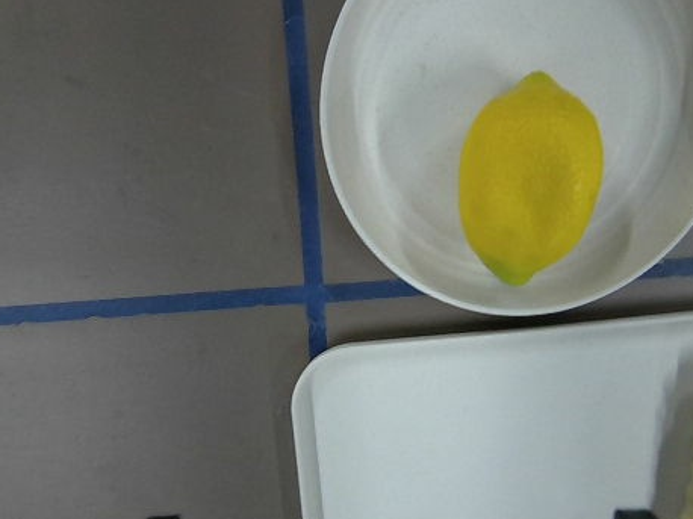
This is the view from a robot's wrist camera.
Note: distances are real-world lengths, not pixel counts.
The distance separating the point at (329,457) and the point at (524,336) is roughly thirteen centimetres.
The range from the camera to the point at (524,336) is thirty-eight centimetres.
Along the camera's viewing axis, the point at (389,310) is thirty-seven centimetres out.
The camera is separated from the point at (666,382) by thirty-nine centimetres.
